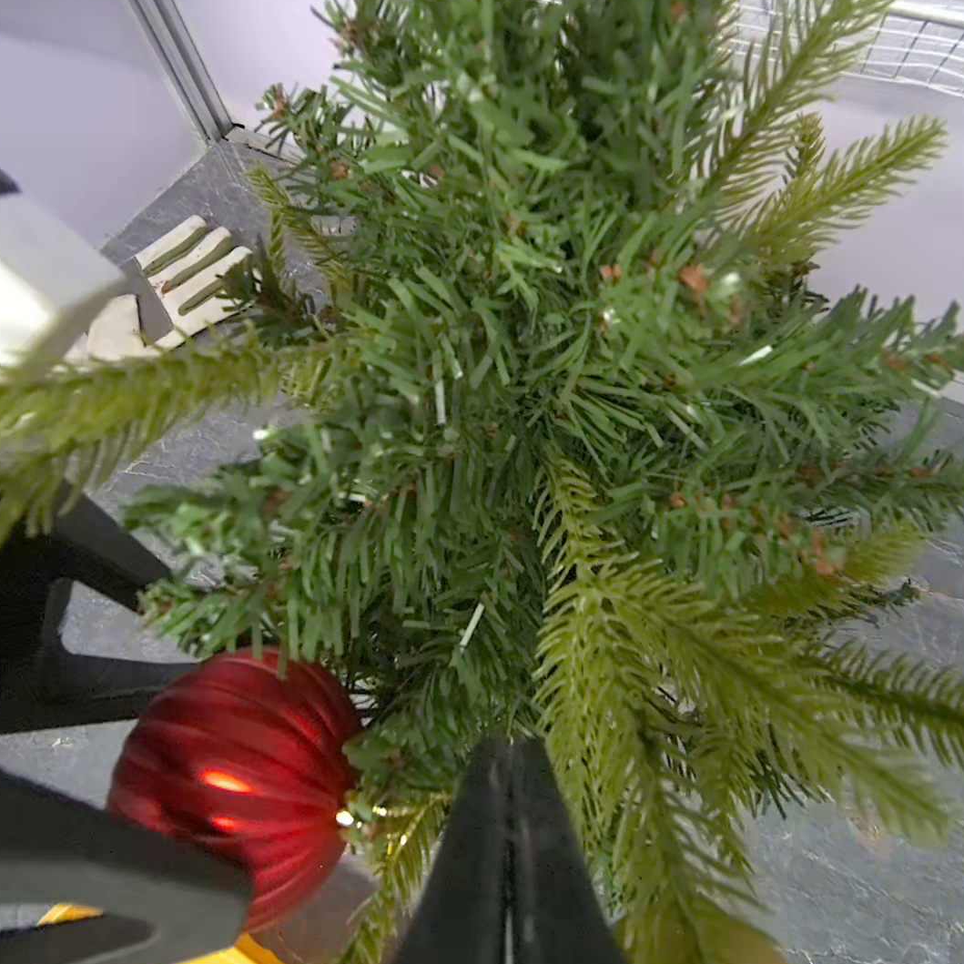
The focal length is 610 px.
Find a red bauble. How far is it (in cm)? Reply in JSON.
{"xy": [232, 774], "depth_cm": 12.6}
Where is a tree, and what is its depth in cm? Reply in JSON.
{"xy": [583, 504], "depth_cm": 15.9}
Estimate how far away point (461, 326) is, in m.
0.125
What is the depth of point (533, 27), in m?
0.092
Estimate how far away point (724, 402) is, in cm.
15.1
